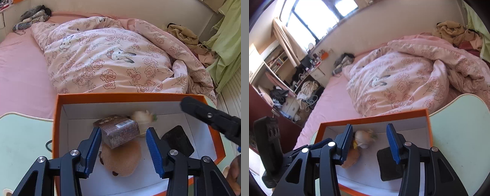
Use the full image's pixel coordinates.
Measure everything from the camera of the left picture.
The distance between the camera and the brown plush toy at pixel 123,158 comes out to 13.0cm.
The distance between the camera and the blurred white plush at pixel 144,118 comes out to 16.6cm.
The distance between the camera and the spot at pixel 204,97 comes out to 17.9cm.
The distance between the camera and the spot at pixel 97,188 comes out to 12.1cm.
The distance between the camera and the spot at pixel 97,4 comes out to 79.7cm.
The distance between the camera and the spot at pixel 94,118 comes out to 17.4cm.
Straight-line distance, the brown plush toy at pixel 123,158 to the spot at pixel 88,148: 6.8cm.
Depth-wise, the spot at pixel 30,101 exceeds the spot at pixel 88,148 by 30.8cm.
